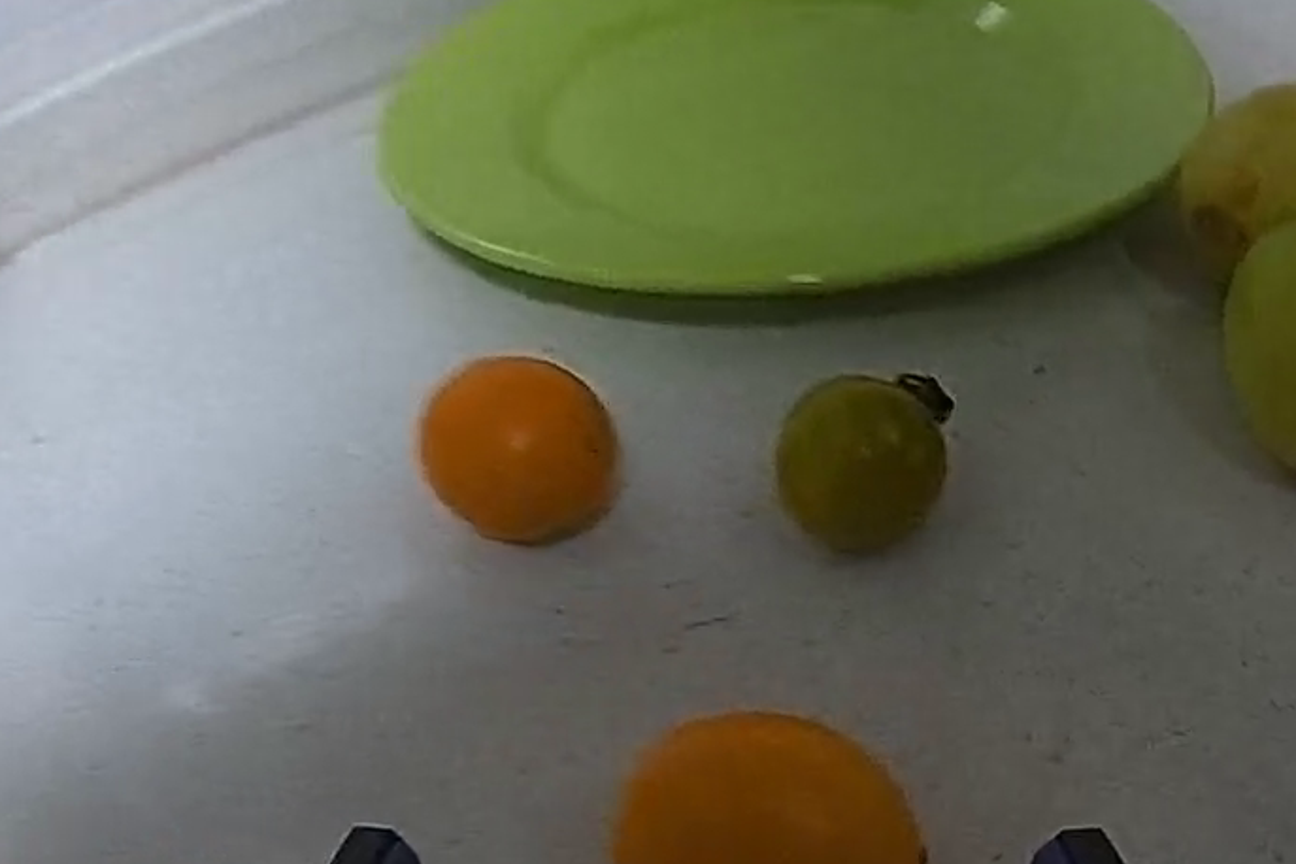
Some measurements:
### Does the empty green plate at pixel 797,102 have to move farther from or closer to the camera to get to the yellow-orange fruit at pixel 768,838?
closer

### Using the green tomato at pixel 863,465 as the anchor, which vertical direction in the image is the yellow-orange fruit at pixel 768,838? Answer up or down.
down

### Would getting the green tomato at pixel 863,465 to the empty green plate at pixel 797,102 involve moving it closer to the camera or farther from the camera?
farther

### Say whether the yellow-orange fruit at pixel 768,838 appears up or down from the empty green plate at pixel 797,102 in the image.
down

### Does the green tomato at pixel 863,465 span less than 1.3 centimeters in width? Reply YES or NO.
NO

